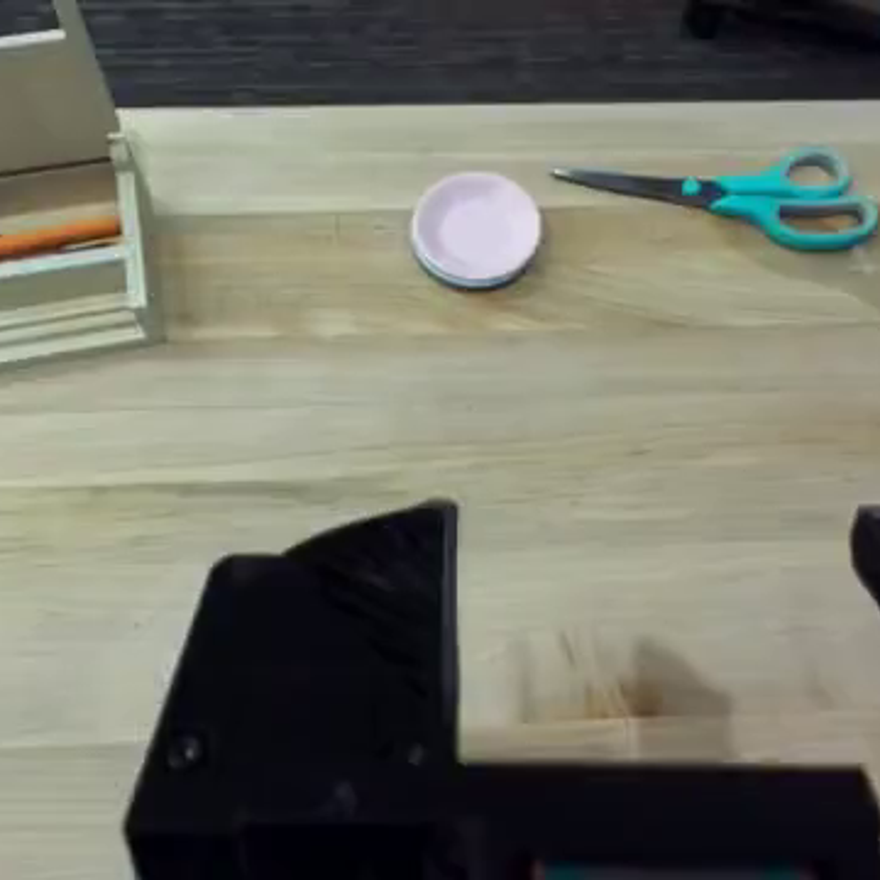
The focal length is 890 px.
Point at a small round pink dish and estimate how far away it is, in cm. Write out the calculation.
Position in the image: (475, 216)
Edge pixels: (415, 210), (536, 250)
Apparent size = sqrt((536 - 415)^2 + (250 - 210)^2) = 127 px
Actual size: about 8.1 cm
Depth = focal length * actual size / apparent size = 890 * 8.1 / 127 = 56.8 cm
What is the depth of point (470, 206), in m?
0.57
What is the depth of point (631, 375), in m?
0.54
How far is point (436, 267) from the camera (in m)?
0.55
